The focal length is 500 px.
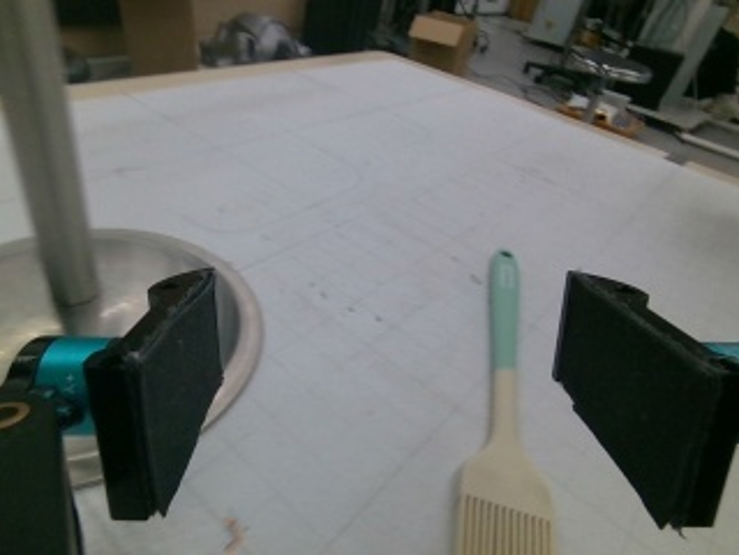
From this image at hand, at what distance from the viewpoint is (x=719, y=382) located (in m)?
0.068

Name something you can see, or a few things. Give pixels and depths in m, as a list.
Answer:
- brush (506, 405): 0.215 m

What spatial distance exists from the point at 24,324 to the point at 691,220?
465 mm

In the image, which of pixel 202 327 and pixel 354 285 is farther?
pixel 354 285

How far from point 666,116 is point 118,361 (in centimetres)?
381.3

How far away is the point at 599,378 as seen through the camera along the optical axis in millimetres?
92

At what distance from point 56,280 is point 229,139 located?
23.0cm

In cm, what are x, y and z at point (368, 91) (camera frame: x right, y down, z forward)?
(-0.2, -20.3, 54.8)

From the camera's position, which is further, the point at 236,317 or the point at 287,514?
the point at 236,317

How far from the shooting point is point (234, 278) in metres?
0.247

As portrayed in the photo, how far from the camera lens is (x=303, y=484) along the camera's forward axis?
6.73 inches

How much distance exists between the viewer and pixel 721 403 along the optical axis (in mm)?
68

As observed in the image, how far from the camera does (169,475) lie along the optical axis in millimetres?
75

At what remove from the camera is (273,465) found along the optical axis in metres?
0.174

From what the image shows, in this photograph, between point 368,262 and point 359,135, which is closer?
point 368,262

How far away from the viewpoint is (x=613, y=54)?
221.5 centimetres

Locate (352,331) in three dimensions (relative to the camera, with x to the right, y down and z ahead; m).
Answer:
(-0.008, 0.026, 0.237)

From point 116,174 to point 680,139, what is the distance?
3.497 metres
